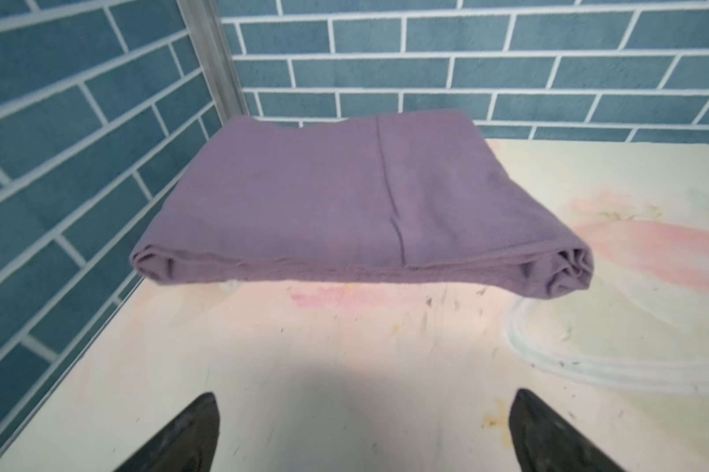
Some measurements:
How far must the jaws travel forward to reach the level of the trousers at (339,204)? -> about 18.1cm
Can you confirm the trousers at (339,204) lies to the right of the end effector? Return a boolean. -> false
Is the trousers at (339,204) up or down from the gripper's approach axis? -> down
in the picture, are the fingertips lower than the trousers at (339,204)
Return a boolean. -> true
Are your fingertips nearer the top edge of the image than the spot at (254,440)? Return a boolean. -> true
